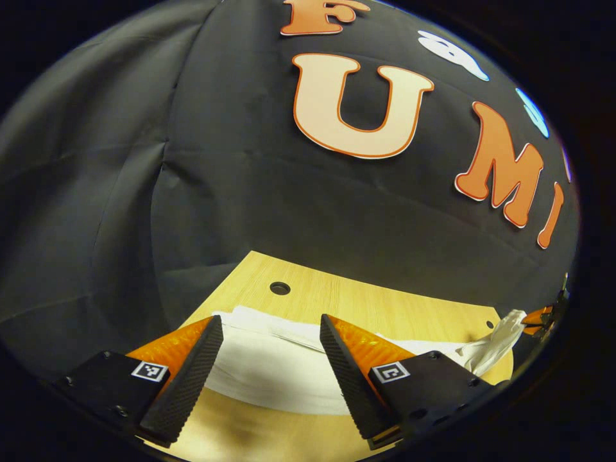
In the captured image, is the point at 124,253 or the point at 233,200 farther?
the point at 233,200

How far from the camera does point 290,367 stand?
27.9 cm

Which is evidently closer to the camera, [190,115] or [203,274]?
[190,115]

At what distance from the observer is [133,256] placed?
388mm

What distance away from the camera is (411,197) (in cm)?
47.0

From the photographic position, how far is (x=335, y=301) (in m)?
0.518

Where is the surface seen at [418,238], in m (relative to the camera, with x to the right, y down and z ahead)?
(0.312, 0.021, 0.516)

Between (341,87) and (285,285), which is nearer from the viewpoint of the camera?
(341,87)

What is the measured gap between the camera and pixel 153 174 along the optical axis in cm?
39.3

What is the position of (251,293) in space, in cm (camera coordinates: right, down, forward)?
(-13.6, 17.7, 47.1)

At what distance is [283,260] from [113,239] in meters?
0.504

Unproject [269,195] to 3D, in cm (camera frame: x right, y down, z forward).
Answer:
(-10.6, -11.5, 56.3)

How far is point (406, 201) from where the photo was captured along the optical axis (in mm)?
479

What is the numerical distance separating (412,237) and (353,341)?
1.621 ft

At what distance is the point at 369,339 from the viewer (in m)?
0.107

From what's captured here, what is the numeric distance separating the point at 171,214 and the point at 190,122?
29.1 cm

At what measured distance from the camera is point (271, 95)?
1.387 ft

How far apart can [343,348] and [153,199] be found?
55.7cm

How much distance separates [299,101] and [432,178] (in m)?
0.388

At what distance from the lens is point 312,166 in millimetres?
503

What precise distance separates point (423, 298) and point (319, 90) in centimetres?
76.3
